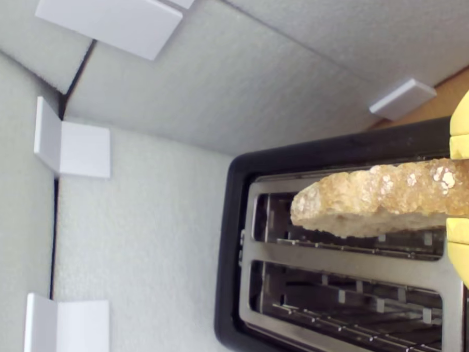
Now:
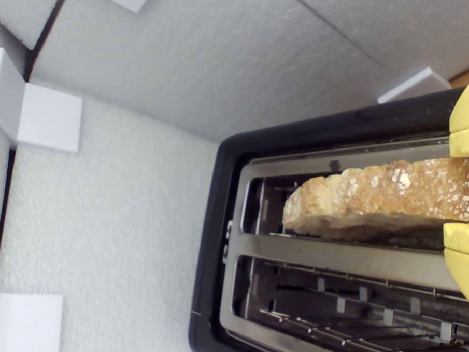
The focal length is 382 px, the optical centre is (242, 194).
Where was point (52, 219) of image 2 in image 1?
[94, 238]
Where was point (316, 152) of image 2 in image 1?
[310, 171]
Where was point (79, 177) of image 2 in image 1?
[113, 199]
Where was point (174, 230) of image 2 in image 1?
[195, 238]
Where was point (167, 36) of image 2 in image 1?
[179, 75]
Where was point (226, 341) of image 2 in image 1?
[246, 332]
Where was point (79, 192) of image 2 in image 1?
[114, 212]
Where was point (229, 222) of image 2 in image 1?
[242, 231]
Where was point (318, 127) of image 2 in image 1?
[311, 151]
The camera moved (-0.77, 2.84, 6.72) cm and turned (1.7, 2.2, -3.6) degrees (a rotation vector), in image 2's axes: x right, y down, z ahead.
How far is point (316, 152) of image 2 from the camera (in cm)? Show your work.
In image 1: (310, 171)
Lens distortion: small
With the camera's turn undone = (310, 171) rotated by (-1.7, -2.2, 3.6) degrees = (296, 186)
Shift in y = 186 − 152 = 34 px
Pixels from centre = 186 − 194 = -8 px
Depth = (focal length × move down − pixels from centre × move ahead) ÷ shift = (382 × 2.84 − (-8) × 6.72) ÷ 34 = (1084.88 − (-53.76)) ÷ 34 = 1138.64 ÷ 34 = 33.5 cm
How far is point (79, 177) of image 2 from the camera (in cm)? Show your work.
In image 1: (113, 199)
Lens distortion: small
With the camera's turn undone = (113, 199) rotated by (-1.7, -2.2, 3.6) degrees = (96, 202)
Shift in y = 202 − 177 = 25 px
Pixels from centre = 202 − 194 = 8 px
Depth = (focal length × move down − pixels from centre × move ahead) ÷ shift = (382 × 2.84 − 8 × 6.72) ÷ 25 = (1084.88 − 53.76) ÷ 25 = 1031.12 ÷ 25 = 41.2 cm
